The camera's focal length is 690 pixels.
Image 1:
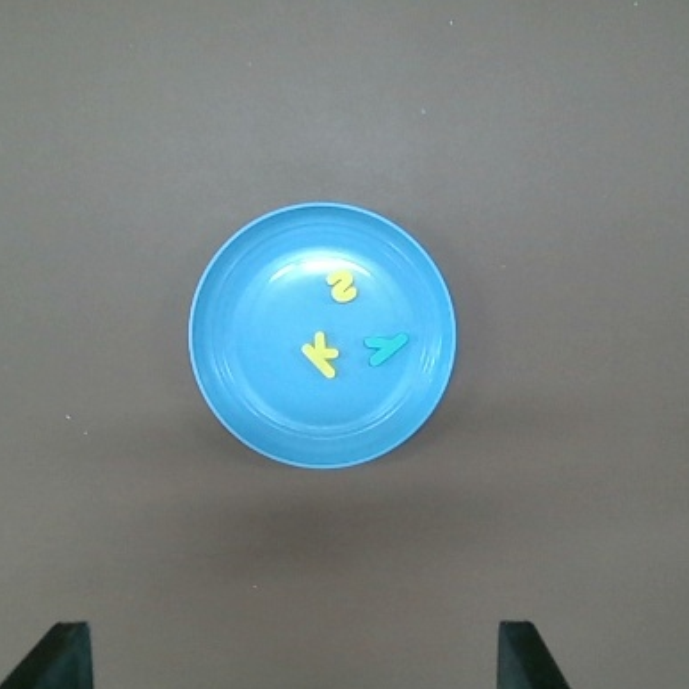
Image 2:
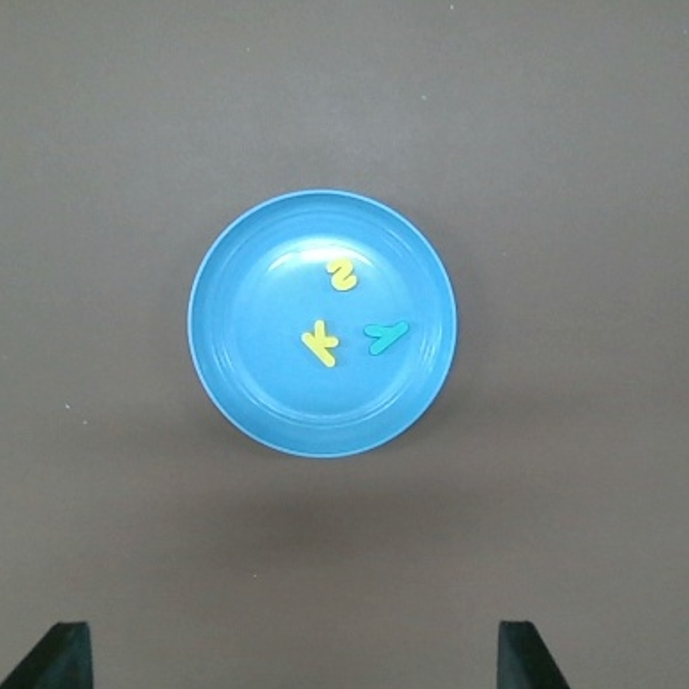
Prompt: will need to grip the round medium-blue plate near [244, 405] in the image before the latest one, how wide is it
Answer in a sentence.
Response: Edge to edge, the round medium-blue plate near [244, 405] in the image before the latest one spans 7.7 inches.

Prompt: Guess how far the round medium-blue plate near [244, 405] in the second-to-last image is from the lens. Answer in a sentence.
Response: The z-distance from the camera to the round medium-blue plate near [244, 405] in the second-to-last image is 20.7 inches.

